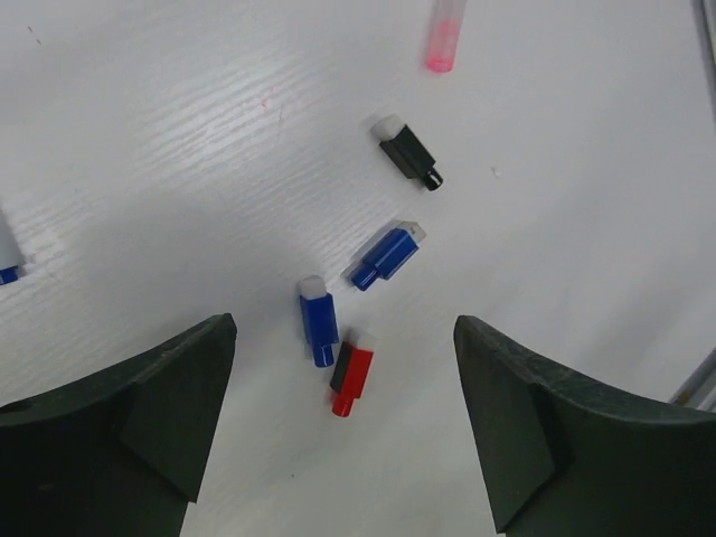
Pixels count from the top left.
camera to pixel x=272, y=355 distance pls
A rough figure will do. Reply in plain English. I'd say 19 centimeters.
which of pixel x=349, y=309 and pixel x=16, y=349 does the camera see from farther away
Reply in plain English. Pixel x=349, y=309 is farther.
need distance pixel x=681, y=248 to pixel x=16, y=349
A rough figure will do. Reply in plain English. Close to 40 centimeters.
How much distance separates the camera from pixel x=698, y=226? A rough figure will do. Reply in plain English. It's 32 centimeters away.
